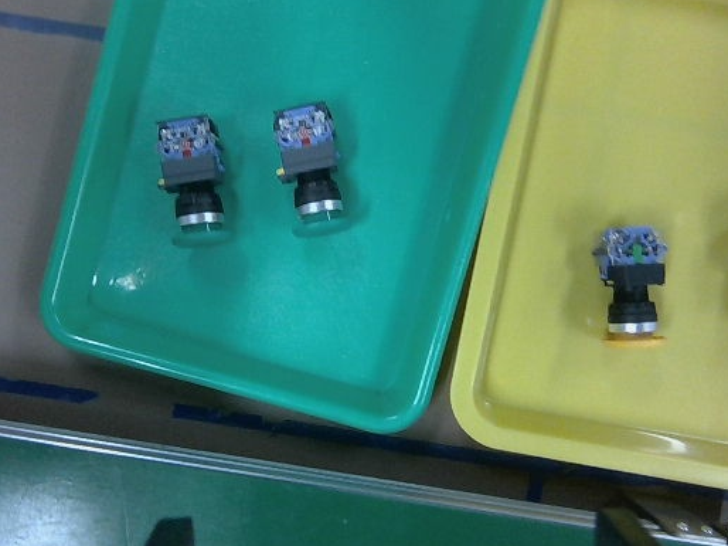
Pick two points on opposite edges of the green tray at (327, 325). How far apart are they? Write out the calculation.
Actual size ~ 24.6 cm
Edge pixels: (94, 89), (485, 197)
Size in pixels = sqrt((485 - 94)**2 + (197 - 89)**2) = 406 px
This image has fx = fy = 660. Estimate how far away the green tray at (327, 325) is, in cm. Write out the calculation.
Distance = focal length * actual size / size in pixels = 660 * 24.6 / 406 = 40.0 cm
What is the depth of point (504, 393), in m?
0.44
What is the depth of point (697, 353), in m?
0.43
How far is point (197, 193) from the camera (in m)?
0.40
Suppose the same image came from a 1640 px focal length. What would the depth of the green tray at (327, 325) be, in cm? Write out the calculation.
Distance = focal length * actual size / size in pixels = 1640 * 24.6 / 406 = 99.4 cm
